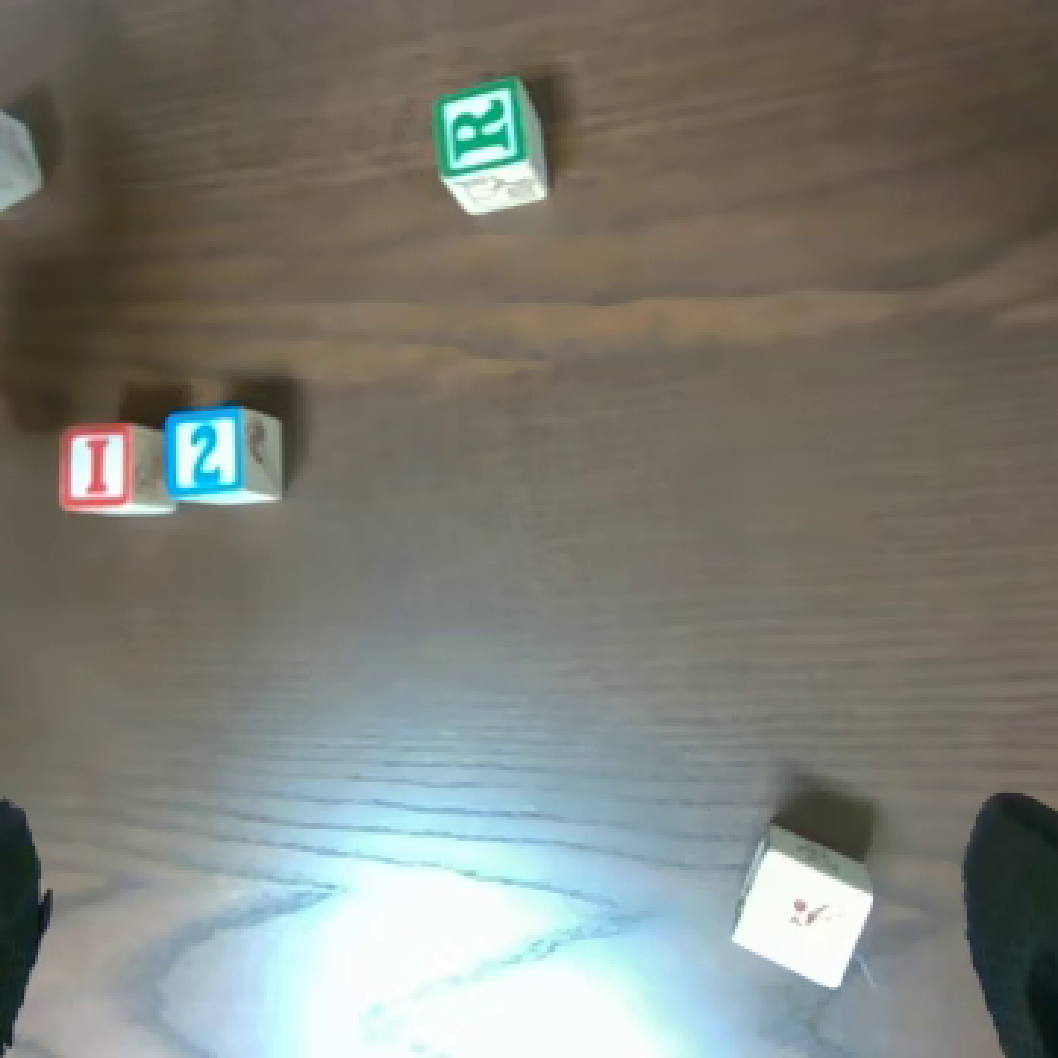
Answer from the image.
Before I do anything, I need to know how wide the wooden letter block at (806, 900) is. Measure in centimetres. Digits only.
3.3

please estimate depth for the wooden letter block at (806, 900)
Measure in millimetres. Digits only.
268

